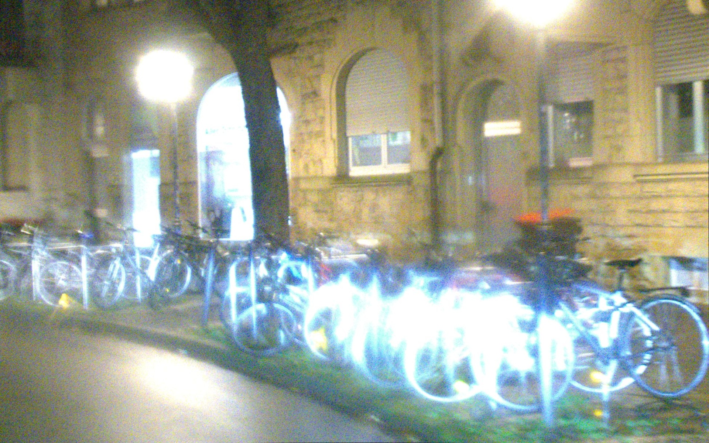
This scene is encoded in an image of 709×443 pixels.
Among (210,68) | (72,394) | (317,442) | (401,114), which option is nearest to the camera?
(317,442)

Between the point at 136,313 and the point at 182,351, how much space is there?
4.04 m

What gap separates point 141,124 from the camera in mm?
25937

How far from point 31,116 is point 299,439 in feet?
70.0

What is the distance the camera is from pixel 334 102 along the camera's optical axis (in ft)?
69.8

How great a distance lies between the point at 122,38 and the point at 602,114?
1182 cm

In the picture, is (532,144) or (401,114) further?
(401,114)

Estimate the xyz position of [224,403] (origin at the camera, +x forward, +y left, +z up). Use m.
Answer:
(9.83, 0.99, -1.44)

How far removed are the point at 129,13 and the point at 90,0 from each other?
1.51 metres

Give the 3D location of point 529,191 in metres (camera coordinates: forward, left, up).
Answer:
(17.49, -2.46, 0.35)

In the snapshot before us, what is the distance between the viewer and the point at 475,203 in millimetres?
18480

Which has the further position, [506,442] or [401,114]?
[401,114]

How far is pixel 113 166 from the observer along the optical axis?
26.3 m

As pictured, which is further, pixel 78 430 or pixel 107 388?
pixel 107 388

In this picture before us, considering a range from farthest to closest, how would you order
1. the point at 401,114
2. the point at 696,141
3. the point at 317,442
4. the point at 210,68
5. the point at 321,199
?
the point at 210,68, the point at 321,199, the point at 401,114, the point at 696,141, the point at 317,442

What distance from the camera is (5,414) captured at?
9.34m

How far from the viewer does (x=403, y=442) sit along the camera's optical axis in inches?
328

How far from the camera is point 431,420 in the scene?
8608mm

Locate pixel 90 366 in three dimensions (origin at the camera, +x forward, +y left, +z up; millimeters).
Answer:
(12272, 2539, -1437)

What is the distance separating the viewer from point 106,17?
2642cm

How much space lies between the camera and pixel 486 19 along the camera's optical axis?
717 inches

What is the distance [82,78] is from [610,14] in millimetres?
14457

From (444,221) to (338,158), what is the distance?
304cm
